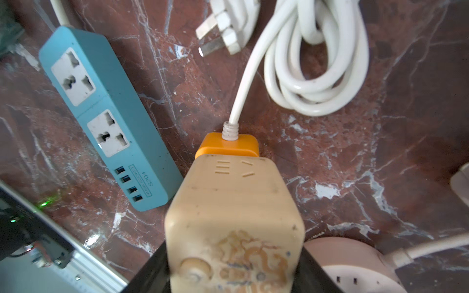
Input: Looking at the picture, what's the actual width of the blue power strip at (101, 114)?
Output: 6 cm
Input: Compute the depth of the orange socket strip at (228, 146) in camera coordinates.
Output: 12 cm
Input: dist the blue power strip at (101, 114) to the beige cube adapter at (233, 215)?
Output: 15 cm
Input: Between the beige cube adapter and the blue power strip at (101, 114), what's closest to the camera?
Output: The beige cube adapter
